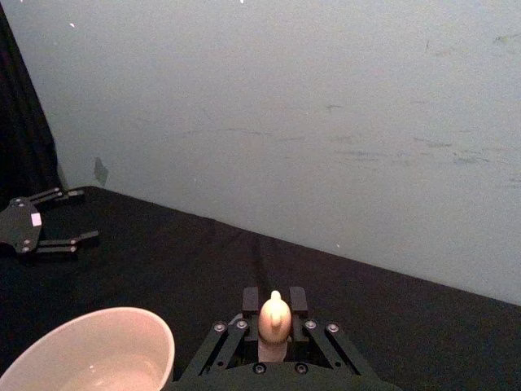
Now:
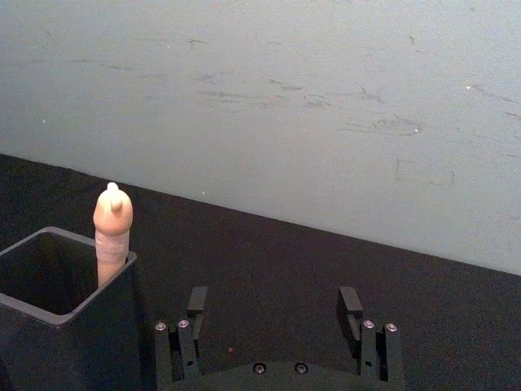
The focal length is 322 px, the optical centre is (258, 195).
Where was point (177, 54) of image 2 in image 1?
[315, 119]
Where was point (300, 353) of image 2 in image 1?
out of view
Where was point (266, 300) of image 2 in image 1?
[426, 378]
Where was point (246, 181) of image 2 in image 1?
[385, 236]
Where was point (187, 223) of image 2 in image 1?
[327, 279]
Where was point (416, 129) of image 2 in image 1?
out of view
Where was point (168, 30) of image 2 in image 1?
[307, 99]
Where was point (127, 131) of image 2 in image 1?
[266, 188]
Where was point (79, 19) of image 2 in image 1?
[228, 96]
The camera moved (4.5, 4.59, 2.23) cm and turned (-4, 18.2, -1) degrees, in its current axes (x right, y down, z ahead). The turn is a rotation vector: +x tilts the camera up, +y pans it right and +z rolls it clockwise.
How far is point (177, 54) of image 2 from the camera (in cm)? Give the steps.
In image 1: (315, 119)
Lens distortion: small
Corrected for the turn = (315, 119) rotated by (4, -18.2, 1) degrees = (213, 95)
Parallax in y = 95 − 54 = 41 px
Pixels from centre = 95 − 195 = -100 px
Depth = (focal length × move down − pixels from centre × move ahead) ÷ parallax = (322 × 4.59 − (-100) × 2.23) ÷ 41 = (1477.98 − (-223)) ÷ 41 = 1700.98 ÷ 41 = 41.5 cm
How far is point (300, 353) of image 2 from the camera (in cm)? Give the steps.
In image 1: out of view, so can't triangulate
Depth by eye ≈ 28.4 cm
